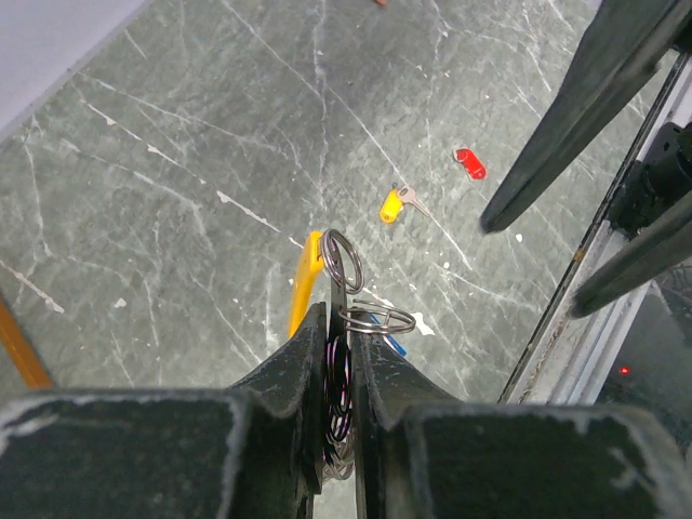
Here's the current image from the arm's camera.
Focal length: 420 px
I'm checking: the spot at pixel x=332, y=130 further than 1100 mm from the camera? nope
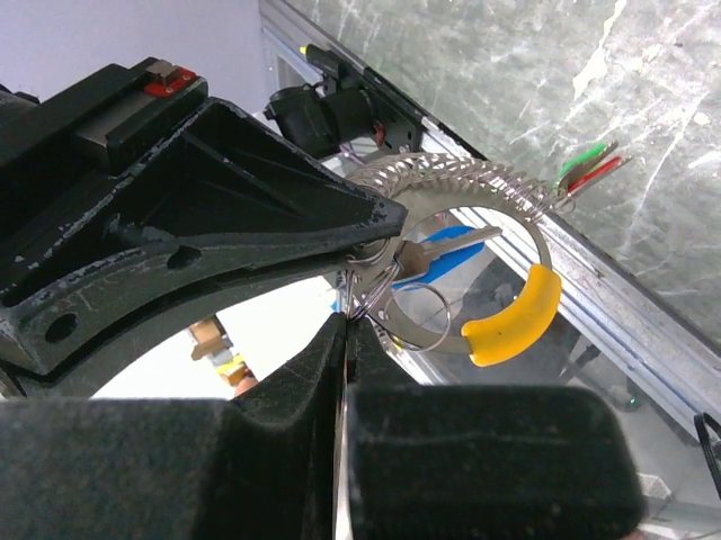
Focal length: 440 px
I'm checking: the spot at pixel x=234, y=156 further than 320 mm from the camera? nope
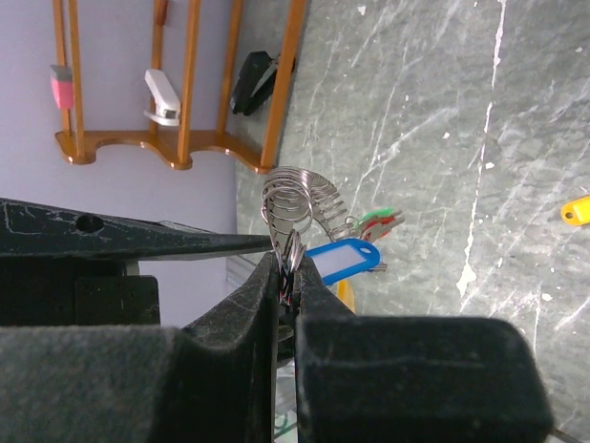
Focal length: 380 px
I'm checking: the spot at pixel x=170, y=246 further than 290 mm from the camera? nope
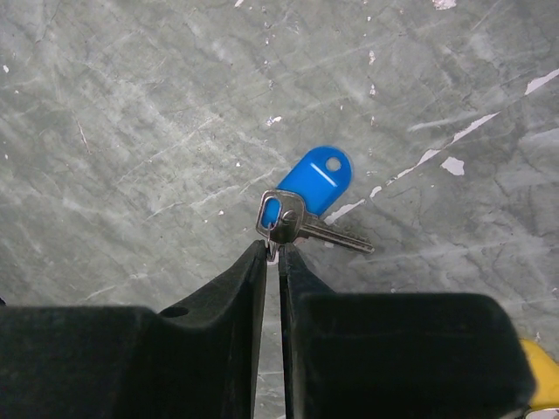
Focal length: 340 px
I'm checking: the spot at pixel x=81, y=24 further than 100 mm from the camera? yep
